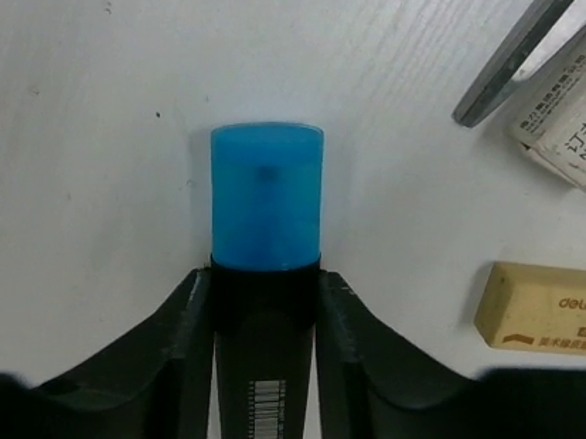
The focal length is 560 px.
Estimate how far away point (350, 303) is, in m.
0.114
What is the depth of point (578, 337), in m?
0.153
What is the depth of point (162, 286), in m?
0.151
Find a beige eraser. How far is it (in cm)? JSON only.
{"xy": [544, 309], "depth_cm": 14.9}
